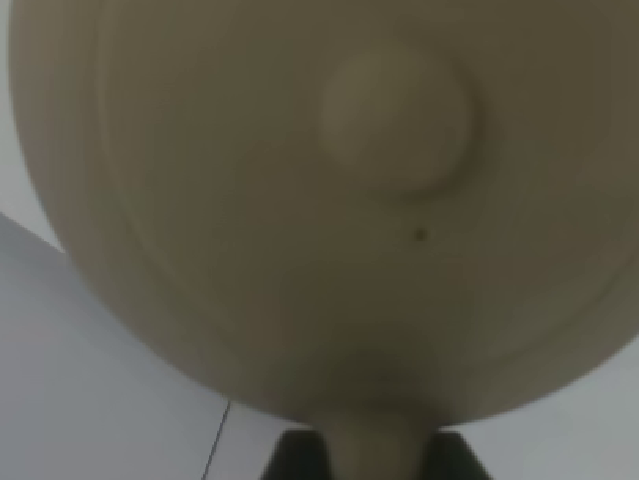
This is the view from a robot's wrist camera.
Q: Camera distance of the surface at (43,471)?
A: about 0.388 m
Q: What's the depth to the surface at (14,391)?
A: about 0.379 m
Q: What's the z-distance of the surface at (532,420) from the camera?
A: about 0.405 m
